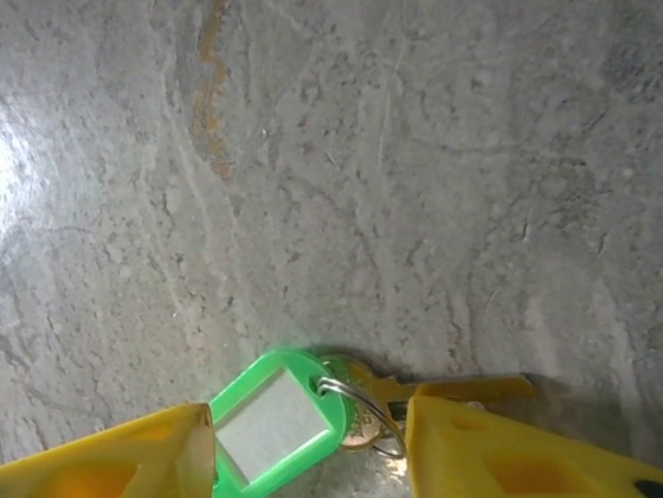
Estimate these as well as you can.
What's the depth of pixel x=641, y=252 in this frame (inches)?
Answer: Roughly 3.1 in.
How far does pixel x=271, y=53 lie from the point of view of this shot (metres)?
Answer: Roughly 0.091 m.
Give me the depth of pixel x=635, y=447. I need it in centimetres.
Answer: Roughly 8.6 cm.
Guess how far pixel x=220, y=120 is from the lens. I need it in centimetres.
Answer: Roughly 9.8 cm.
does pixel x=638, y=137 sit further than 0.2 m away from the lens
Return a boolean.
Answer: False
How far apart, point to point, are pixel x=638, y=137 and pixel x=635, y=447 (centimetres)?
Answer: Roughly 4.7 cm.
